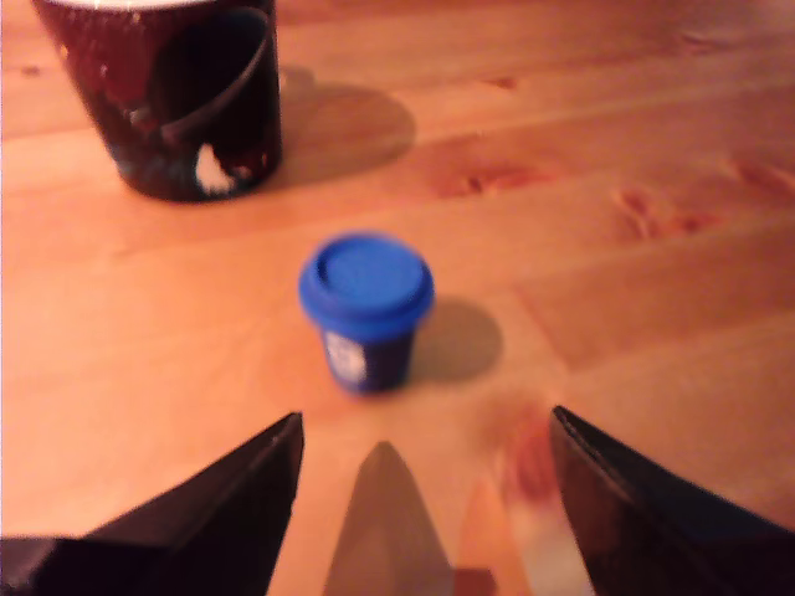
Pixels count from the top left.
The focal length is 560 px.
Suppose a straight sweep across the picture passes the dark cup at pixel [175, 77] and then the blue lid. Does it end on the right or left side?

right

After a horizontal flip of the picture, which one should I tell a viewer is the leftmost, the dark cup or the blue lid?

the blue lid

Counting pixel rows from the top of the image, which of the blue lid or the dark cup has the higher row index?

the blue lid

